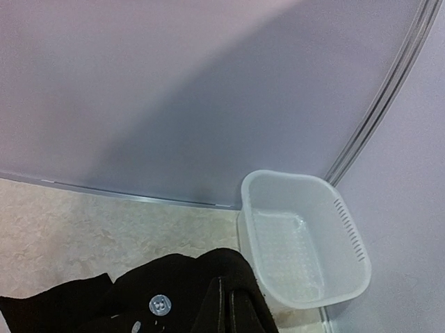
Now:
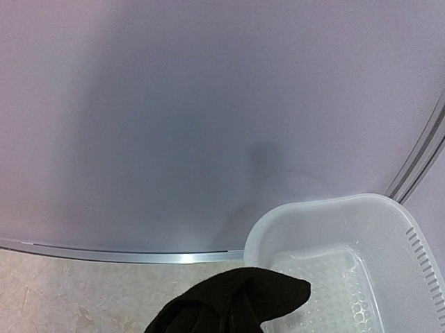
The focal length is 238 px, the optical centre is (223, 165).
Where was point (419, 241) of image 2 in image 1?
[342, 206]
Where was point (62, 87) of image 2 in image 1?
[179, 72]
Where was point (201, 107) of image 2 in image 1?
[242, 103]
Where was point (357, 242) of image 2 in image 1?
[302, 211]
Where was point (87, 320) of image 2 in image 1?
[109, 239]
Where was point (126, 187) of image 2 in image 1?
[179, 138]
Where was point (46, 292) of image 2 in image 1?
[70, 217]
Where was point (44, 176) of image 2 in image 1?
[124, 119]
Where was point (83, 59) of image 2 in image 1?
[198, 63]
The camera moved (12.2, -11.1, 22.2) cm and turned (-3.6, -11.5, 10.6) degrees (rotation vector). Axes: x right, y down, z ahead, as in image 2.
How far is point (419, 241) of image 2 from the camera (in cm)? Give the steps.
Same point in image 1: (342, 206)
Lens distortion: too large to triangulate
Depth ≈ 26.7 cm
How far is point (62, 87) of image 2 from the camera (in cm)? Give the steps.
Same point in image 1: (179, 72)
Lens distortion: too large to triangulate
Depth ≈ 18.4 cm
